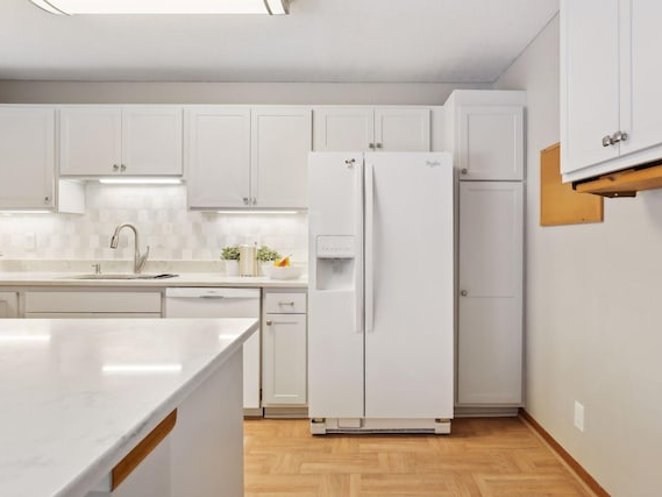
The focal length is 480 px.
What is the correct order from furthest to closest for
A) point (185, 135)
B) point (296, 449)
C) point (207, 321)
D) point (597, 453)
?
point (185, 135) > point (296, 449) > point (597, 453) > point (207, 321)

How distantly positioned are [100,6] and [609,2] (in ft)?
6.81

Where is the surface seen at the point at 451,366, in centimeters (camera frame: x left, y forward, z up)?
(-74, 292, -72)

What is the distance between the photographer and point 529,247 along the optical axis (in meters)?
3.07

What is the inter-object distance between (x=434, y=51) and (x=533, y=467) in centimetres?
256

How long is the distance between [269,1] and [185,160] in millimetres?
1553

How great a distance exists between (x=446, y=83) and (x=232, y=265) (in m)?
2.16

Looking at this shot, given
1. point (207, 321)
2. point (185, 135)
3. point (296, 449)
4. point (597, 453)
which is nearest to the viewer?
point (207, 321)

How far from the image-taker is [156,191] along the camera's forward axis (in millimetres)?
3776

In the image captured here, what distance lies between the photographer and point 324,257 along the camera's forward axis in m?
2.98

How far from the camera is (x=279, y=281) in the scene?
3.24 meters

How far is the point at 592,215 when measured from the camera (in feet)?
7.37

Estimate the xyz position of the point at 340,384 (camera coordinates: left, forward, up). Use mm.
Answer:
(-58, 2937, -836)

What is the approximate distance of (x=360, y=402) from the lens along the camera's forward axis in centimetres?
293

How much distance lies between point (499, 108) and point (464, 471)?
2.22 m

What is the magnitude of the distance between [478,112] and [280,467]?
2488mm

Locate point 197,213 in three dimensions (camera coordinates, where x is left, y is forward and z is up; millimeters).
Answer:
(1052, 3789, 275)

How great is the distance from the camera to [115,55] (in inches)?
128

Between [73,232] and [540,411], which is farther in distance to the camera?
[73,232]

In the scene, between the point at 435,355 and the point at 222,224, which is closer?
the point at 435,355

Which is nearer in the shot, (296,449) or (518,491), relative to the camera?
(518,491)

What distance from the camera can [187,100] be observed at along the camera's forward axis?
3739 mm

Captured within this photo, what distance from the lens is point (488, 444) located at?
2.81 metres
